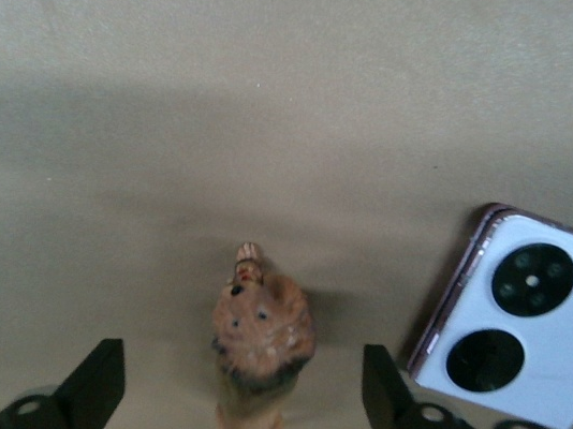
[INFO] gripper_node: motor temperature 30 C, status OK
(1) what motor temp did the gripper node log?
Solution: It logged 30 C.
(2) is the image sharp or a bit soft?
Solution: It's a bit soft and grainy, with fairly dim lighting.
(3) Depth to point (x=252, y=53), please. Round it.
Solution: 16 cm.
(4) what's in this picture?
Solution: A wrist-camera view of a small brownish figurine and a pale phone on a plain tan surface, with black gripper fingers at the bottom.
(5) How far away from the viewer does point (x=334, y=309) sit? Round it.
Solution: 19 cm.
(6) Does the camera see the lavender phone at (x=520, y=317) from a shorter distance than the point at (x=259, y=349)? Return a boolean.
Solution: False
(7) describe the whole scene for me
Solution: A small orange-brown figurine with dark markings sits on a plain beige-brown surface, near the bottom middle. To its right is a pale phone lying with its camera side up, partly out of frame. Black gripper fingers come in from the bottom edge.
